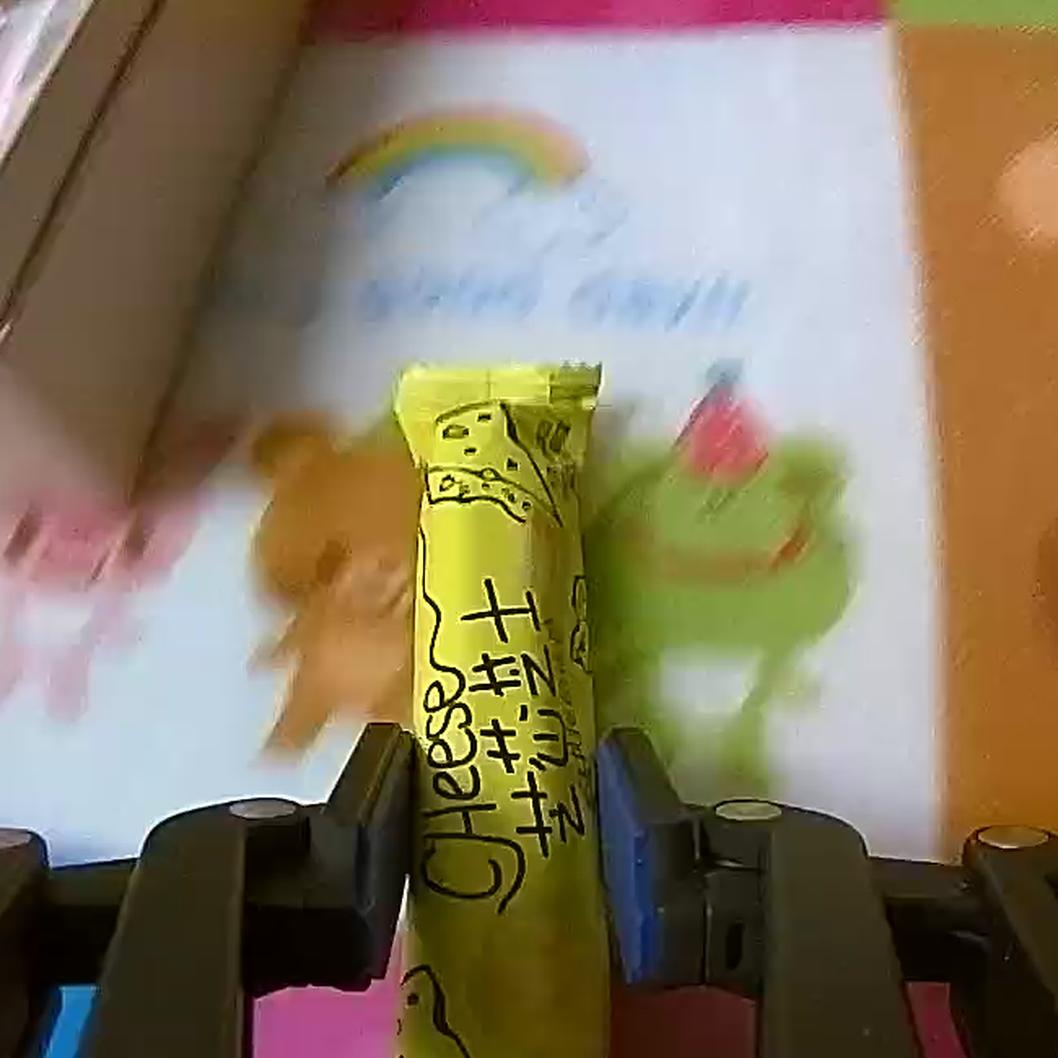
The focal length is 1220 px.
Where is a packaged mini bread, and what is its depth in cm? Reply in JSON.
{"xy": [503, 995], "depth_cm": 11.9}
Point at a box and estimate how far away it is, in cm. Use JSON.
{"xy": [15, 363], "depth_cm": 17.9}
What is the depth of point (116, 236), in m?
0.205
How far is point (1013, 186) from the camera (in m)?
0.219
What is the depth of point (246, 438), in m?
0.219
